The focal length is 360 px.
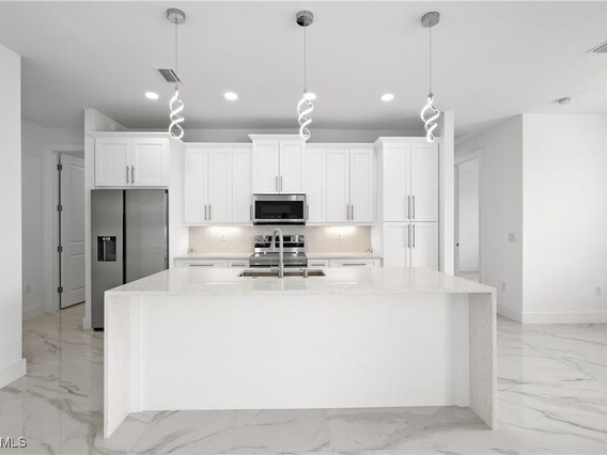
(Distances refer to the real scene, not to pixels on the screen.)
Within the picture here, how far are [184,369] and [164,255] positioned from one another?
2261 millimetres

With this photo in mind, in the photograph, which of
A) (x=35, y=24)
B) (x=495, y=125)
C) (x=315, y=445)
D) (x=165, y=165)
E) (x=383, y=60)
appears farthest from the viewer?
(x=495, y=125)

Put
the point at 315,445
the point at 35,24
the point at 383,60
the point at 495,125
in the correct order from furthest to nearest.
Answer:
the point at 495,125
the point at 383,60
the point at 35,24
the point at 315,445

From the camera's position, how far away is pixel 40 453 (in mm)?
2012

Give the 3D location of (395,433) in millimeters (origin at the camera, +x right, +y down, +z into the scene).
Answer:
(564, 1260, 2229)

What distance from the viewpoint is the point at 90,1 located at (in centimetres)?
233

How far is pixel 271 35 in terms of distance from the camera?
109 inches

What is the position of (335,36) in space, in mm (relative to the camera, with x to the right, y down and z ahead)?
(241, -1469, 2791)

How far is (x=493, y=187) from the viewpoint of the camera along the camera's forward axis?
5.51 m

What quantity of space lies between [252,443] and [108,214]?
3430 millimetres

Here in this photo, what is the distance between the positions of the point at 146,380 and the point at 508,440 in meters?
2.32

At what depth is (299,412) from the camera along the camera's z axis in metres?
2.46

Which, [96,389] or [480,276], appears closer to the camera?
[96,389]

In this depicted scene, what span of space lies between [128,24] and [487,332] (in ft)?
10.6

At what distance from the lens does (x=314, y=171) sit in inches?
198

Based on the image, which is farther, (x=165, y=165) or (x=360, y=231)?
(x=360, y=231)

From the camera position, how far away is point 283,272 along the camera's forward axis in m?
2.91

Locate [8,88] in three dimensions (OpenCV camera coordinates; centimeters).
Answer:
(-245, -115, 292)

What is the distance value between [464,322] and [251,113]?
3492mm

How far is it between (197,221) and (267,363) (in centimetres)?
293

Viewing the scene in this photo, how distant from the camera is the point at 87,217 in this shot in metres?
4.54

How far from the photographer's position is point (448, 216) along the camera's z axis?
474cm

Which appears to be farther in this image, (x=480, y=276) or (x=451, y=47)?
(x=480, y=276)
